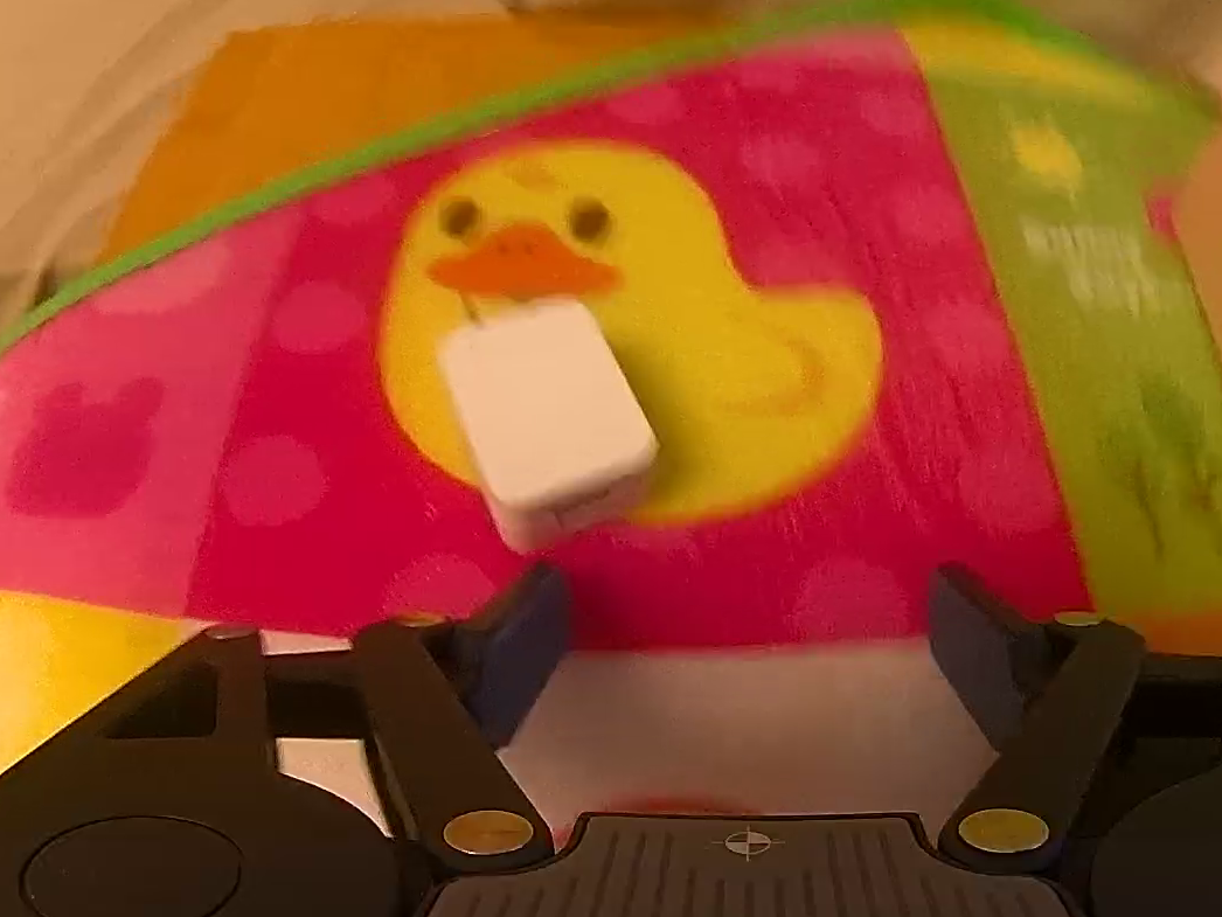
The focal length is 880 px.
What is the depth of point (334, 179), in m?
0.230
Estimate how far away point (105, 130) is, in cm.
35.0
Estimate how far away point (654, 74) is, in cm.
27.4
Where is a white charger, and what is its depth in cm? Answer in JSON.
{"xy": [563, 446], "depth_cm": 16.6}
